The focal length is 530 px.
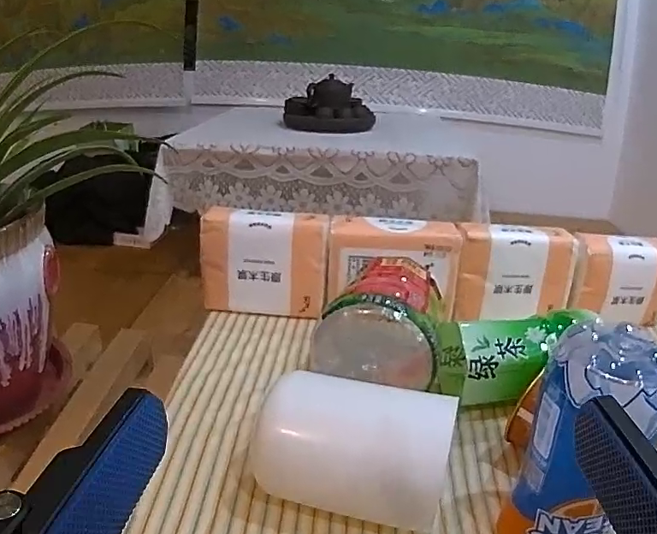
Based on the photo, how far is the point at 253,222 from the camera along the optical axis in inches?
17.43

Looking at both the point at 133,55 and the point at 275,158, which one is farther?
the point at 133,55

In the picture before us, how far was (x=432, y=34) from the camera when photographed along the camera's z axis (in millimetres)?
1608

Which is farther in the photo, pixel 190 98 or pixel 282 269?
pixel 190 98

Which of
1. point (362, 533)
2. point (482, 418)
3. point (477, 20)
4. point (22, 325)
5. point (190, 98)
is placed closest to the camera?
point (362, 533)

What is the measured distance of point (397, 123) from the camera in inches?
57.86

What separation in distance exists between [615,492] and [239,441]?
0.27 m

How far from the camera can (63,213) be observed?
4.553 feet

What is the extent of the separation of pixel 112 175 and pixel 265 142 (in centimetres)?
49.1

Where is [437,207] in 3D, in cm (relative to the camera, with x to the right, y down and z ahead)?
(23.3, -12.7, 110.8)

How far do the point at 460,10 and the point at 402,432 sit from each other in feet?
5.49

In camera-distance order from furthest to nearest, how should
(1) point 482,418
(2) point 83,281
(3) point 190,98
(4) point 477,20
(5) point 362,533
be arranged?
(3) point 190,98, (4) point 477,20, (2) point 83,281, (1) point 482,418, (5) point 362,533

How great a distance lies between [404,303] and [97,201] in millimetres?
1257

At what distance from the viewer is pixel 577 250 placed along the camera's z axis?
0.44 metres

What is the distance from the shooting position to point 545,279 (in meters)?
0.45

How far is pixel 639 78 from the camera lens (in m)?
1.53

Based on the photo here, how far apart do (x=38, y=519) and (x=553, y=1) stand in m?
1.91

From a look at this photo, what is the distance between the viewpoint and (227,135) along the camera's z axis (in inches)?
47.48

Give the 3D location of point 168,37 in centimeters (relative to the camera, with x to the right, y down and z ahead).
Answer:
(-56.6, -78.3, 164.0)

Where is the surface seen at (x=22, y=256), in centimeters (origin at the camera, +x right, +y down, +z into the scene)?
(-19.6, -0.5, 29.6)

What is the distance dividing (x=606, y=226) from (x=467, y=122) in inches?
25.36

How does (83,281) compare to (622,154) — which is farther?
(622,154)

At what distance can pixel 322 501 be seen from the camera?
244mm
